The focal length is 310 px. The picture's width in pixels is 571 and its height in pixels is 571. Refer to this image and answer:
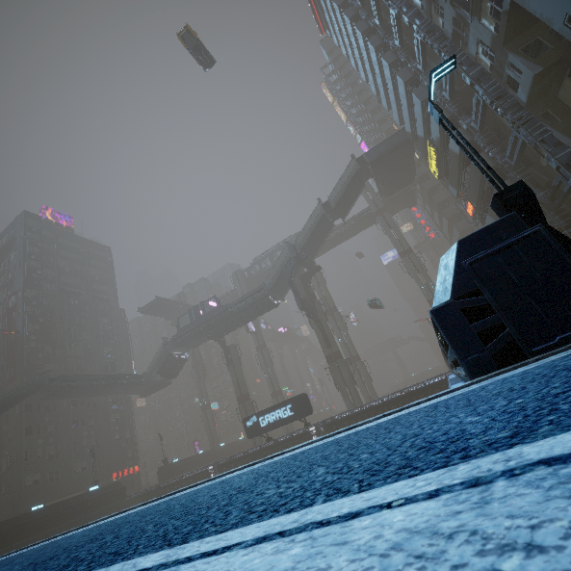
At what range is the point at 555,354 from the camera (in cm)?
376

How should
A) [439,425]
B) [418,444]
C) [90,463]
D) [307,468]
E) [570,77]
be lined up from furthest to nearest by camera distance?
[90,463]
[570,77]
[307,468]
[439,425]
[418,444]

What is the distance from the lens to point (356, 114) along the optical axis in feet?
220

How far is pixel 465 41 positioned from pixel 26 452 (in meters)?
64.0

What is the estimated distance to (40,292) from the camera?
5039 centimetres

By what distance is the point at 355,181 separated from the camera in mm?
41690

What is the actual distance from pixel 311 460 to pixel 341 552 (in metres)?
2.06

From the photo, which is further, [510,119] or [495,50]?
[495,50]

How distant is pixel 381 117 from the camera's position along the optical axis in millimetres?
57834

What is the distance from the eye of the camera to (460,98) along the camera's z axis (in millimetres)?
25881

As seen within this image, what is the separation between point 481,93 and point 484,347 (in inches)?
870

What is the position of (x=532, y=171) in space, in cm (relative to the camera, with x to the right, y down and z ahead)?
(1766, -818, 2237)

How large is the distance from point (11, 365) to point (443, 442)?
2365 inches

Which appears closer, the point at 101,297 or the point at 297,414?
the point at 297,414

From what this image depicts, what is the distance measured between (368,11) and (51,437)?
65853mm

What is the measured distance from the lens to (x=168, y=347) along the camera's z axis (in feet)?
158

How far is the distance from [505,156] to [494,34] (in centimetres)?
764

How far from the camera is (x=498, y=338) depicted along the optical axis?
4.61 m

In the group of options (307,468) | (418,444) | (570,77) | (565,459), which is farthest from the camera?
(570,77)

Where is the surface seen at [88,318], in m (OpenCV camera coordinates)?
(-37.09, 6.09, 57.13)

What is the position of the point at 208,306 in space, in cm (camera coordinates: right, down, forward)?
(-1261, 341, 5005)

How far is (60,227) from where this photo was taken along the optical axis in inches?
2484

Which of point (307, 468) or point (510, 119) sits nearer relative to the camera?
point (307, 468)
